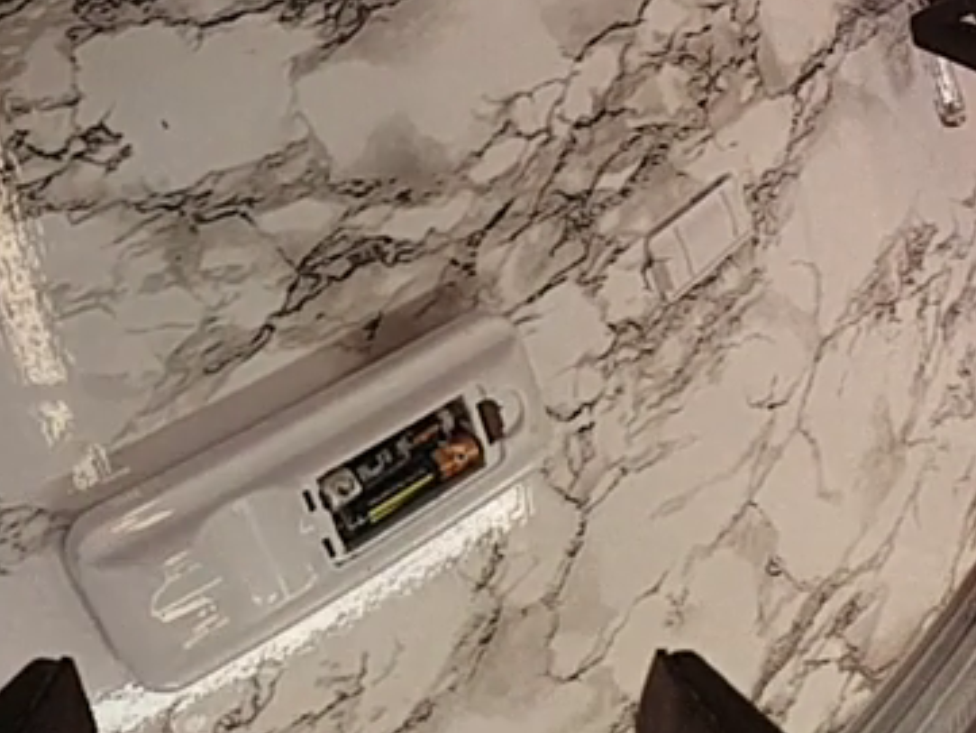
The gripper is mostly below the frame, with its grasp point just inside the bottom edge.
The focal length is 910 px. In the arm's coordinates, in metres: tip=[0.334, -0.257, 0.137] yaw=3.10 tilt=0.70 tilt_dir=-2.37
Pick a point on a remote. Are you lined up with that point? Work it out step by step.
Remote: pixel (214, 536)
Going straight down, the gripper lands at: (106, 507)
Offset right in the image ≈ 0.023 m
Offset up in the image ≈ -0.007 m
Image right, in the arm's axes = (cos(yaw), sin(yaw)) = (cos(3.10), sin(3.10)) = (-0.999, 0.042)
Image up, in the arm's axes = (-sin(yaw), cos(yaw)) = (-0.042, -0.999)
Move = offset right · image right + offset up · image up = 0.023 · (-0.999, 0.042) + (-0.007) · (-0.042, -0.999) = (-0.023, 0.008) m
Target = tip + move = (0.334, -0.257) + (-0.023, 0.008) = (0.311, -0.249) m
Distance to move = √((-0.023)² + 0.008²) = 0.024 m
Lined up (within 0.02 m)? 0.024 ≥ 0.02, so no
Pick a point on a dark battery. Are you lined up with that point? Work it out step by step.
Dark battery: pixel (401, 474)
Going straight down, the gripper lands at: (106, 507)
Offset right in the image ≈ 0.073 m
Offset up in the image ≈ 0.002 m
Image right, in the arm's axes = (cos(yaw), sin(yaw)) = (cos(3.10), sin(3.10)) = (-0.999, 0.042)
Image up, in the arm's axes = (-sin(yaw), cos(yaw)) = (-0.042, -0.999)
Move = offset right · image right + offset up · image up = 0.073 · (-0.999, 0.042) + 0.002 · (-0.042, -0.999) = (-0.073, 0.001) m
Target = tip + move = (0.334, -0.257) + (-0.073, 0.001) = (0.261, -0.256) m
Distance to move = √((-0.073)² + 0.001²) = 0.073 m
Lined up (within 0.02 m)? 0.073 ≥ 0.02, so no
